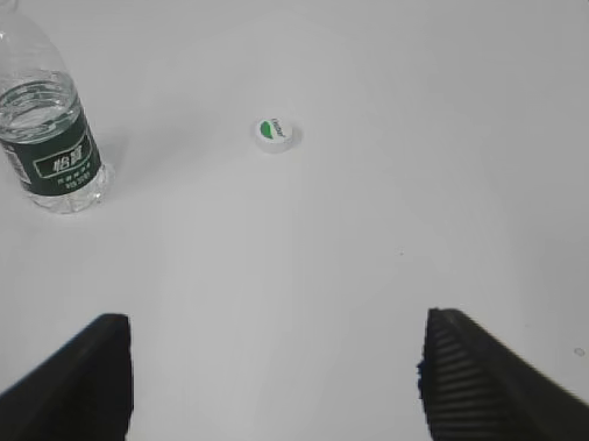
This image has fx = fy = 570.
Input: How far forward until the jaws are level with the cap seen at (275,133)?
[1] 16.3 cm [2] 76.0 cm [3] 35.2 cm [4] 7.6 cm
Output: 3
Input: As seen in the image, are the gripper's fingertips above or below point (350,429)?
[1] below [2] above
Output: 2
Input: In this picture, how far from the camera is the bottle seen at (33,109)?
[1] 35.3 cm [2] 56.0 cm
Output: 1
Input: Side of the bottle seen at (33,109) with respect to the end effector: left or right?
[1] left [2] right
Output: 1
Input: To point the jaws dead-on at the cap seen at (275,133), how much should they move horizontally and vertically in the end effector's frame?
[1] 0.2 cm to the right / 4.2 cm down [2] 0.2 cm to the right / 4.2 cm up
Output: 1
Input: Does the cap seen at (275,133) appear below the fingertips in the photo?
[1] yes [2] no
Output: 2
